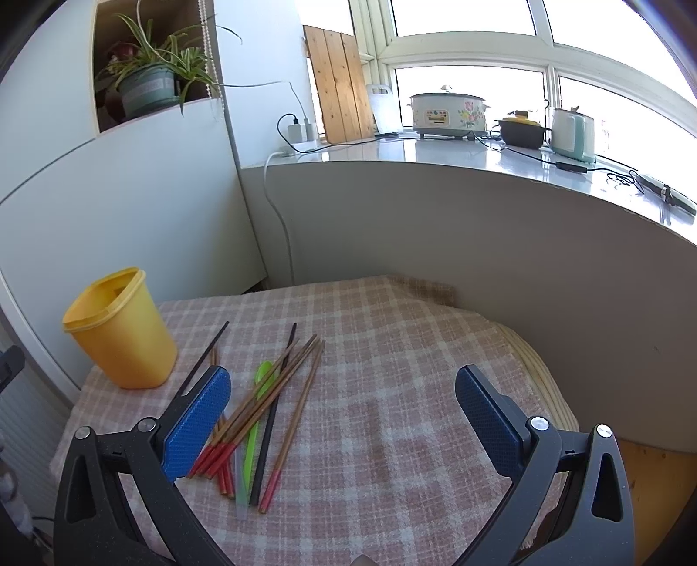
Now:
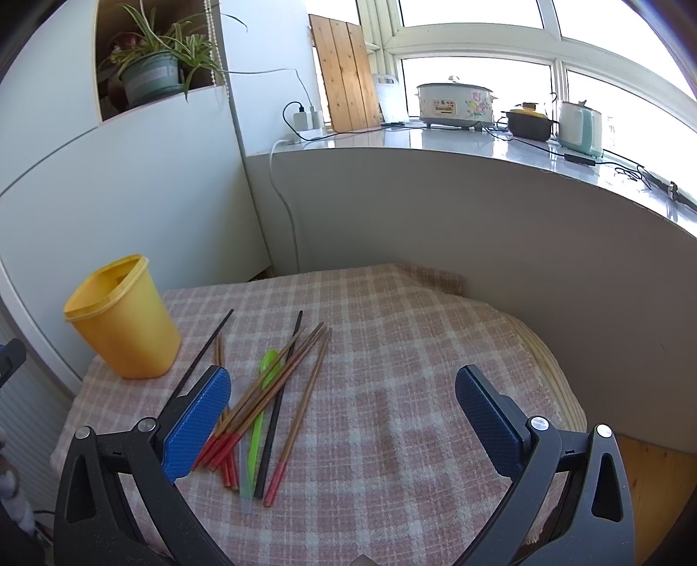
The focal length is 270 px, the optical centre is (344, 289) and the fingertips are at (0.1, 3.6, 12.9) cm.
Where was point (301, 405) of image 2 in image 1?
[294, 415]
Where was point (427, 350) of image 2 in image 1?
[418, 361]
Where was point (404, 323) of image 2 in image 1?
[395, 334]
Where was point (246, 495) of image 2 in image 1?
[242, 502]
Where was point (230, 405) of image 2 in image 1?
[226, 415]
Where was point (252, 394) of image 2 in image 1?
[247, 405]
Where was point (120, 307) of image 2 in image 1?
[118, 319]
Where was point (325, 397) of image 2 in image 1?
[318, 407]
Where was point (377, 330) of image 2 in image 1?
[369, 342]
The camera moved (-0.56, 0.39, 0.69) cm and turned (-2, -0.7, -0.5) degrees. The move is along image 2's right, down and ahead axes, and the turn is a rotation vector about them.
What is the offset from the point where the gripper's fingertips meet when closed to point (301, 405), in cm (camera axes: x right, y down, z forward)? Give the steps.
Same point in image 1: (294, 415)
Lens distortion: small
With the camera's turn undone = (294, 415) rotated by (2, 0.7, 0.5) degrees = (297, 403)
Disparity in x = 297 - 301 = -4 px, too small to triangulate
Depth ≈ 25.3 cm
Right of the camera ≈ -4.4 cm
Down from the camera ≈ 11.8 cm
Offset = (right, down, depth) - fingertips = (-4.4, 11.8, 25.3) - (0.1, 3.6, 12.9) = (-4.5, 8.2, 12.4) cm
Is that point where the fingertips would close? no
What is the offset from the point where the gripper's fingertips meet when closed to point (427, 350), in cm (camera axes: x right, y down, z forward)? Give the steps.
Same point in image 1: (418, 361)
Lens distortion: small
With the camera's turn undone = (418, 361) rotated by (2, 0.7, 0.5) degrees = (420, 352)
Disparity in x = 420 - 427 = -7 px, too small to triangulate
Depth ≈ 28.6 cm
Right of the camera ≈ 9.3 cm
Down from the camera ≈ 6.8 cm
Offset = (right, down, depth) - fingertips = (9.3, 6.8, 28.6) - (0.1, 3.6, 12.9) = (9.2, 3.2, 15.7) cm
Is that point where the fingertips would close? no
